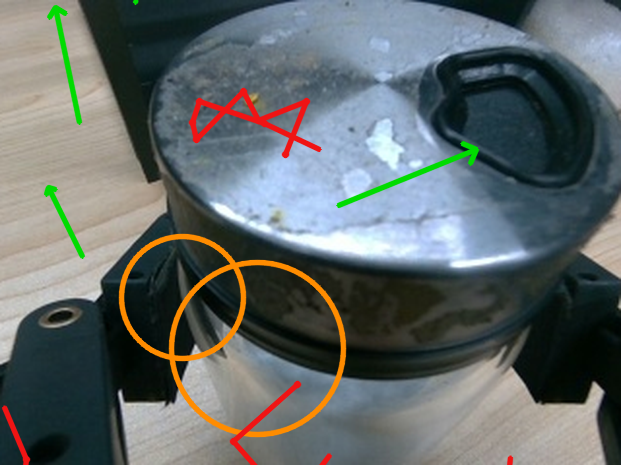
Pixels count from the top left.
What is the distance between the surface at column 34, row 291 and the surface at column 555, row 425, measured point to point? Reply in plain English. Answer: Just about 0.174 meters.
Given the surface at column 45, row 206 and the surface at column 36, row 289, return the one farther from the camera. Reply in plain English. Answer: I think the surface at column 45, row 206.
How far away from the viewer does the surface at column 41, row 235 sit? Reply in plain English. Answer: That's 0.162 meters.
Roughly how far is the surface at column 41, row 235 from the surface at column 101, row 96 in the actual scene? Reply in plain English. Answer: Somewhere around 0.093 meters.
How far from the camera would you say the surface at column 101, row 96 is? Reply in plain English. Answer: 0.219 meters.
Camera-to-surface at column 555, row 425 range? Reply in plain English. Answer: The camera is 0.121 meters from the surface at column 555, row 425.
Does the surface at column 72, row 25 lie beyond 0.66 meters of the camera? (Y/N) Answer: N
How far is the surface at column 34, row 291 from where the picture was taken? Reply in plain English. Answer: It's roughly 0.147 meters from the lens.
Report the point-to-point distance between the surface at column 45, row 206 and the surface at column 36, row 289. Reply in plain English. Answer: Roughly 0.041 meters.
